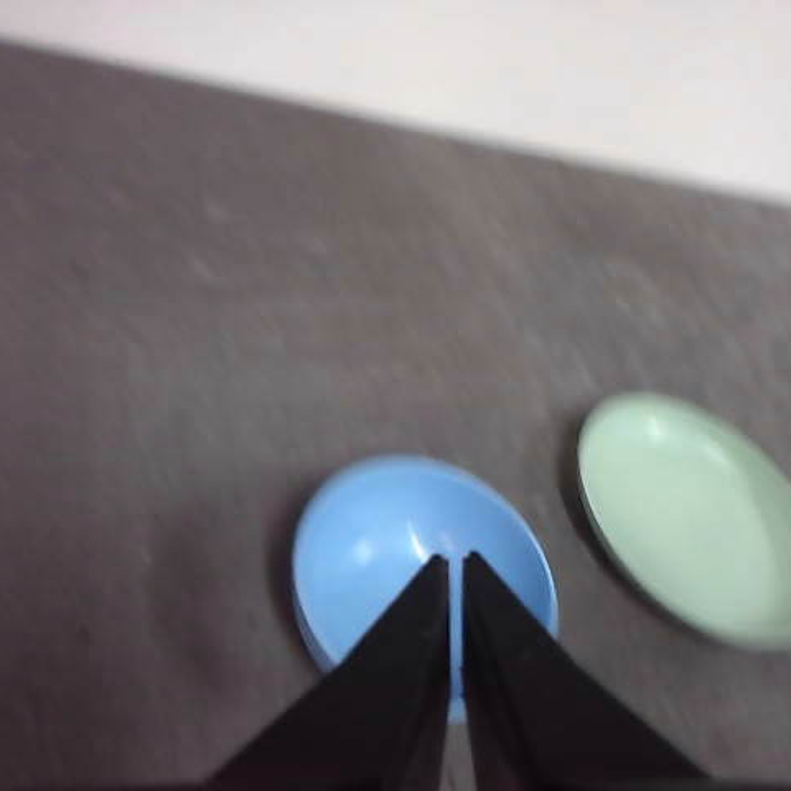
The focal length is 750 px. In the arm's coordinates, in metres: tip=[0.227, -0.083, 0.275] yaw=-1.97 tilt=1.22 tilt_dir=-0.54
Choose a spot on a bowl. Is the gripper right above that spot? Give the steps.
Bowl: at (397, 552)
Going straight down, the gripper lands: below the picture
Gap right in the picture ≈ 0.050 m
Gap up in the picture ≈ 0.175 m
Picture right, in the arm's axes = (cos(yaw), sin(yaw)) = (cos(-1.97), sin(-1.97)) = (-0.389, -0.921)
Picture up, in the arm's axes = (-sin(yaw), cos(yaw)) = (0.921, -0.389)
Move = gap right × picture right + gap up × picture up = 0.050 × (-0.389, -0.921) + 0.175 × (0.921, -0.389) = (0.142, -0.114) m
New position = tip + move = (0.227, -0.083) + (0.142, -0.114) = (0.369, -0.197) m
Length of the move = √(0.142² + (-0.114)²) = 0.182 m
Lined up (within 0.02 m)? 0.182 ≥ 0.02, so no
